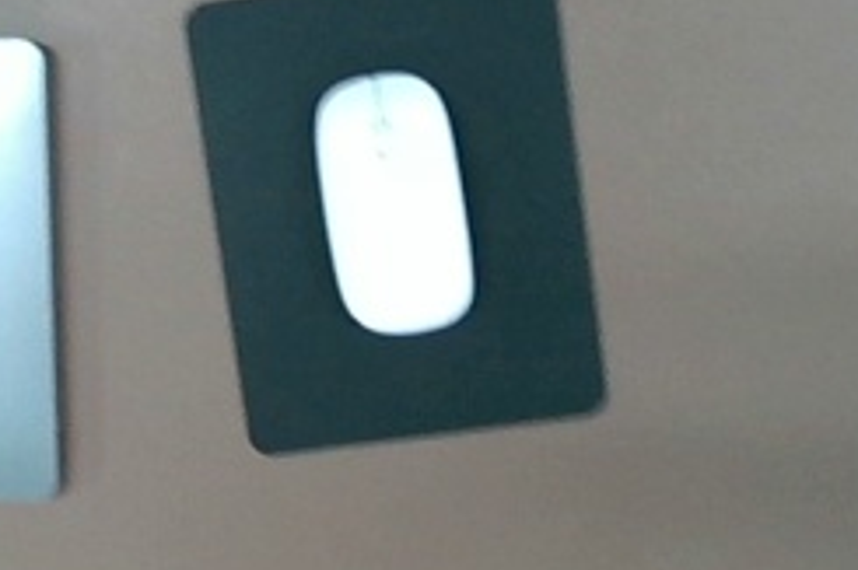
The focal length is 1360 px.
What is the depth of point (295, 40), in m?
0.602
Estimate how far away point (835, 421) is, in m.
0.605
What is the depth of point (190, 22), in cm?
60.5
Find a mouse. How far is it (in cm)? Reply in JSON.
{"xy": [397, 208], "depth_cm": 58.4}
